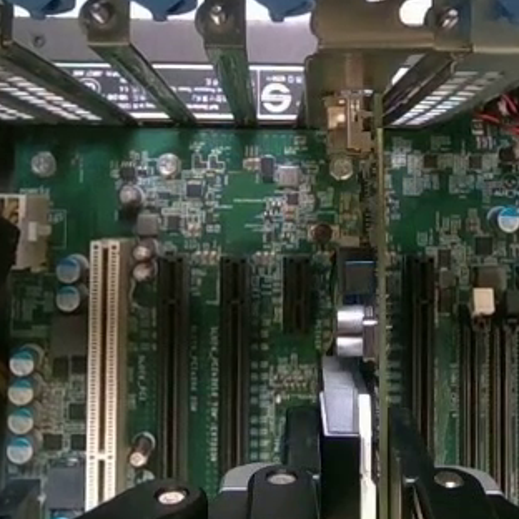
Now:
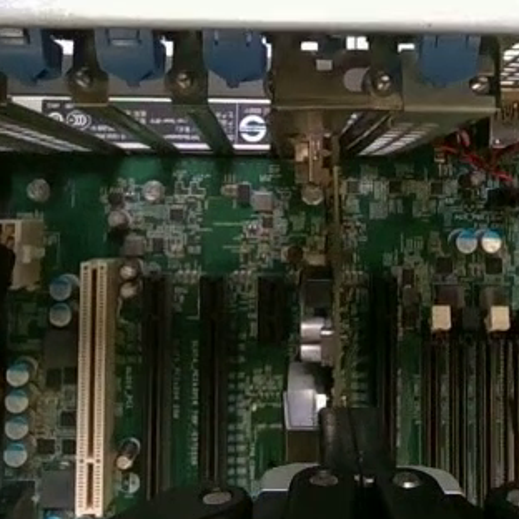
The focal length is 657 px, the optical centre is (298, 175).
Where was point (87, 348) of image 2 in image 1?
[97, 335]
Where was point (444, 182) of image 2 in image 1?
[483, 155]
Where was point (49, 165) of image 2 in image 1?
[55, 136]
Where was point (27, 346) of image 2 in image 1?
[32, 333]
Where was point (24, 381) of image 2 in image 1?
[28, 371]
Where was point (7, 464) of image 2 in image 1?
[11, 461]
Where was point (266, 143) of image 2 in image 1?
[292, 113]
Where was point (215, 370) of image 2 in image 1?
[237, 359]
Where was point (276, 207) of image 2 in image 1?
[302, 182]
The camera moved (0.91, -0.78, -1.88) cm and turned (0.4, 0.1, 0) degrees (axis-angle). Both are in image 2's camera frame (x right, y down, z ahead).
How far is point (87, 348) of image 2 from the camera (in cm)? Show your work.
In image 1: (97, 335)
Lens distortion: small
With the camera's turn undone = (97, 335) rotated by (-0.4, -0.1, 0) degrees = (95, 340)
Shift in x = 95 - 87 = 8 px, too small to triangulate
Depth ≈ 22.6 cm
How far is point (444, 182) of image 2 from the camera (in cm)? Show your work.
In image 1: (483, 155)
Lens distortion: small
With the camera's turn undone = (483, 155) rotated by (-0.4, -0.1, 0) degrees = (482, 160)
Shift in x = 482 - 444 = 38 px
Pixels from centre = 482 - 298 = 184 px
Depth = (focal length × move right - pixels from centre × move ahead) / shift = (657 × 0.91 - 184 × (-1.88)) / 38 = (597.87 - (-345.92)) / 38 = 943.79 / 38 = 24.8 cm
